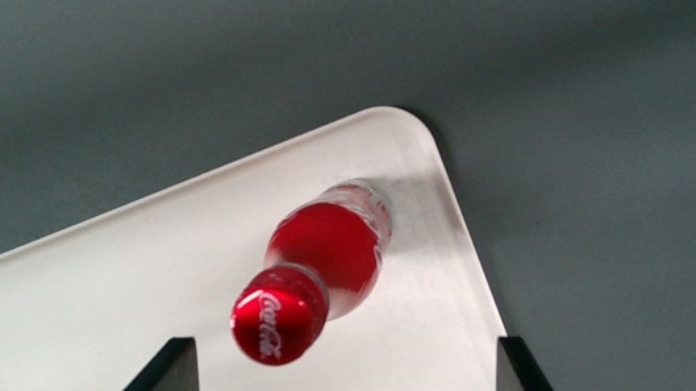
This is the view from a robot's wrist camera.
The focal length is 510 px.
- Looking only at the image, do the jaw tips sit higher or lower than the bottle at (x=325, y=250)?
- The jaw tips are lower in the image.
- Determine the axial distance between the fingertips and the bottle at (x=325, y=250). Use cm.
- Around 5.3 centimetres to go.
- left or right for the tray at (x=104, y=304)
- Going by the photo, left.
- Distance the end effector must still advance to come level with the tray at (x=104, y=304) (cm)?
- About 18.4 centimetres along the axis.
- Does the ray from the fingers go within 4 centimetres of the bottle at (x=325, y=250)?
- Yes
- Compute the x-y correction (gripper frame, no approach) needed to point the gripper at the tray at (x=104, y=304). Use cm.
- It's 17.6 centimetres to the left and 6.1 centimetres down.
